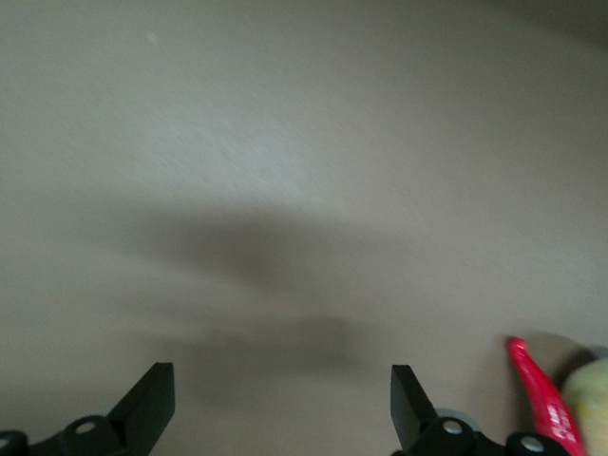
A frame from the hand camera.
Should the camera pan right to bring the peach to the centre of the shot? yes
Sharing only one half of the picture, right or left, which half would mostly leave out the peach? left
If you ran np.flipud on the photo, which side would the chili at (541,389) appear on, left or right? right
